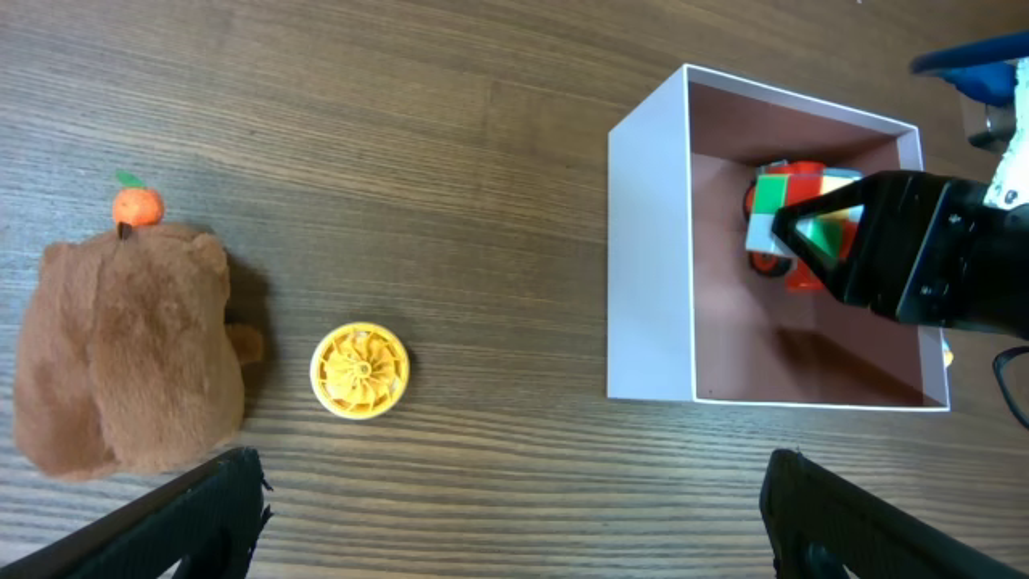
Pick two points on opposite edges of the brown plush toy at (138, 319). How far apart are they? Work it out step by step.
True size: about 10.4 cm
Edge pixels: (138, 227), (138, 472)
Size in the image = 472 - 227 = 245 px
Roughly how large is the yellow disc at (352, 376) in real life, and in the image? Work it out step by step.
True size: about 4.9 cm
Edge pixels: (324, 405), (392, 337)
Size in the image = sqrt((392 - 324)^2 + (405 - 337)^2) = 96 px
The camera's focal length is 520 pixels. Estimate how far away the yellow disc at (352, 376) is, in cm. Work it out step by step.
Distance = focal length * true size / size in the image = 520 * 4.9 / 96 = 26.5 cm
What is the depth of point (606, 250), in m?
0.365
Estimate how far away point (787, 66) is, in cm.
45.4
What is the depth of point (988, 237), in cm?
21.9
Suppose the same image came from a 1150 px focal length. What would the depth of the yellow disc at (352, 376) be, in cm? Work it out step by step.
Distance = focal length * true size / size in the image = 1150 * 4.9 / 96 = 58.7 cm
